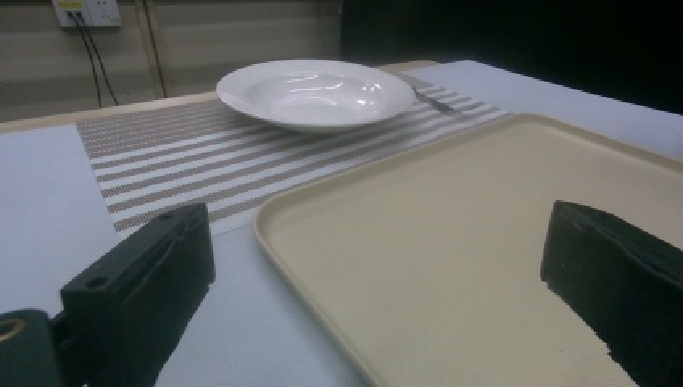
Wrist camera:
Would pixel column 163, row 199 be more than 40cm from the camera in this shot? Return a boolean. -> False
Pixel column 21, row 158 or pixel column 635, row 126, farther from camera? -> Pixel column 635, row 126.
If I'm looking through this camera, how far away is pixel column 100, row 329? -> Approximately 5.6cm.
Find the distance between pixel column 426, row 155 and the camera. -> Approximately 32.8cm.
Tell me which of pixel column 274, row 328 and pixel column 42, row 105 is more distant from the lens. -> Pixel column 42, row 105.
